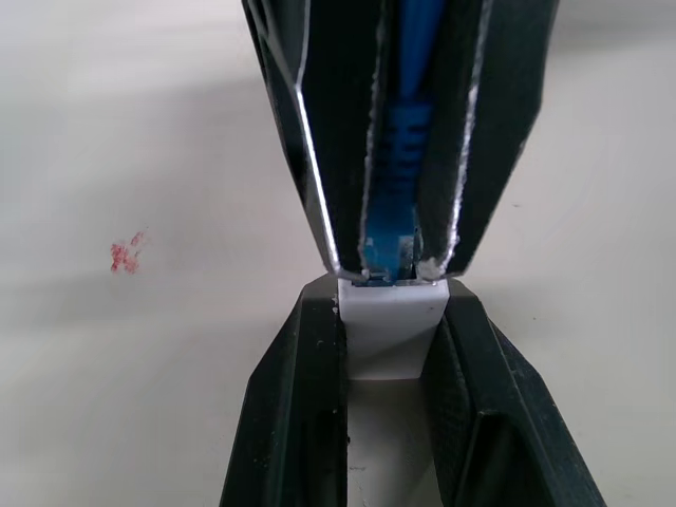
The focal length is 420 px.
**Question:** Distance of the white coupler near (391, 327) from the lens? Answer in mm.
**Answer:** 74 mm.

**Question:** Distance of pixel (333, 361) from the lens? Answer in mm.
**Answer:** 63 mm.

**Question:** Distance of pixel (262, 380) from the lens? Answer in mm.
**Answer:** 65 mm.

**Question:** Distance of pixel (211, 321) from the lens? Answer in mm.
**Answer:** 102 mm.

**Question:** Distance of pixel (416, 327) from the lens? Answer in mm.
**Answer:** 74 mm.

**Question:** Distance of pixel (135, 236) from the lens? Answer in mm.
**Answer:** 117 mm.

